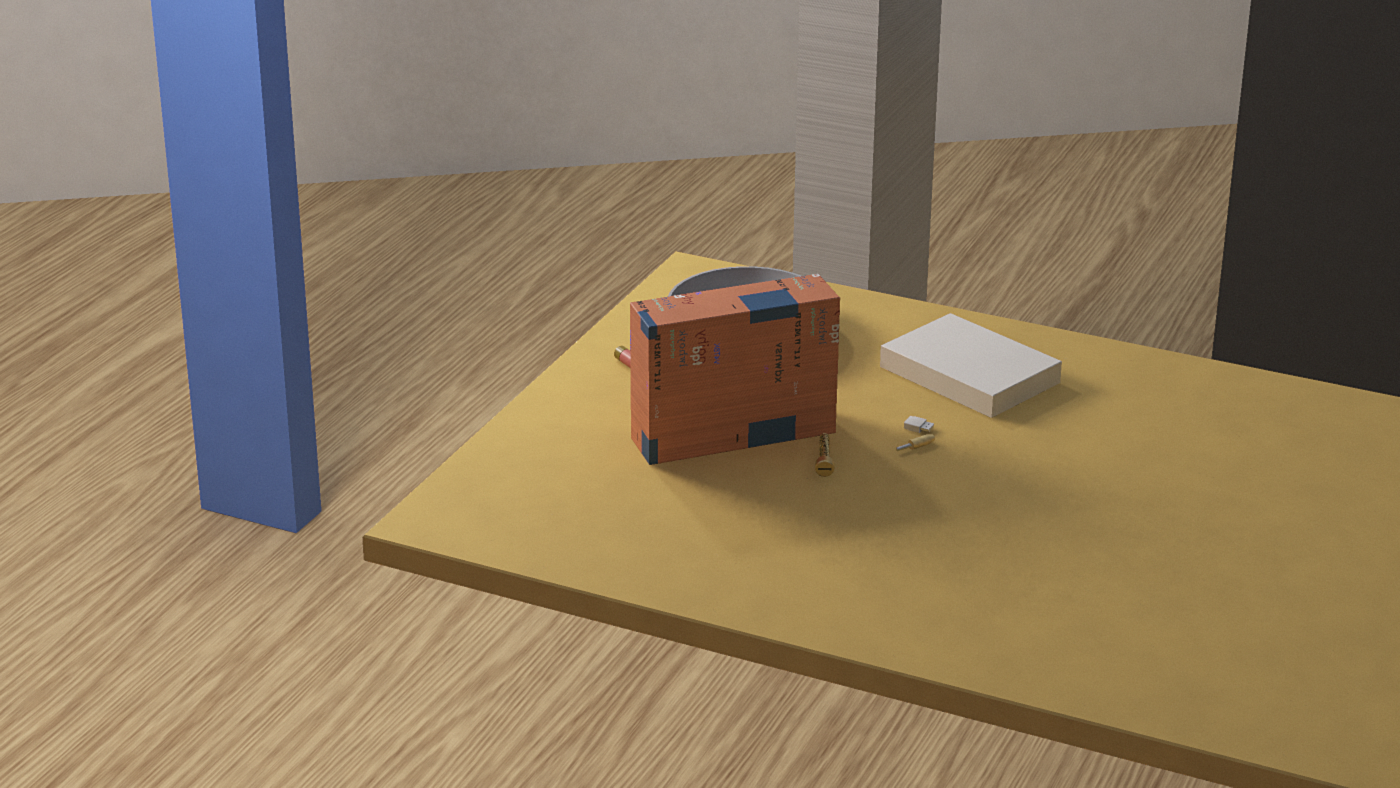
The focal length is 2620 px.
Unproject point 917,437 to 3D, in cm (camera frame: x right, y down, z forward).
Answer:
(22.0, 4.4, 265.0)

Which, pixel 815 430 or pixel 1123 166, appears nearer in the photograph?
pixel 815 430

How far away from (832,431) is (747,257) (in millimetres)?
2475

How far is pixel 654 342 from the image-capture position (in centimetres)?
255.3

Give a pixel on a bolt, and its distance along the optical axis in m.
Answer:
(824, 459), 2.591 m

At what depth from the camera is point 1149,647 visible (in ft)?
7.663

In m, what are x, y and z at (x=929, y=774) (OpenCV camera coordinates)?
(0.320, 0.530, 3.656)

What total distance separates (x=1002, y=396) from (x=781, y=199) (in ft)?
8.864

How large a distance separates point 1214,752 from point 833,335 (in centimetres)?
62.9

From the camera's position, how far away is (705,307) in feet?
8.468

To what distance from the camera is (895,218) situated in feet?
13.633

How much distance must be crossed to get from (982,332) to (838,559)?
453 millimetres

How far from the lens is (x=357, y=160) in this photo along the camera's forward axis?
17.808 ft

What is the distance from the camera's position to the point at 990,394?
269.6cm

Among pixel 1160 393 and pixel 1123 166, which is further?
pixel 1123 166

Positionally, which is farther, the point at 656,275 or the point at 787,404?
the point at 656,275

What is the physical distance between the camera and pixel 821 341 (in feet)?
8.593

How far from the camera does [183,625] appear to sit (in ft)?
13.045
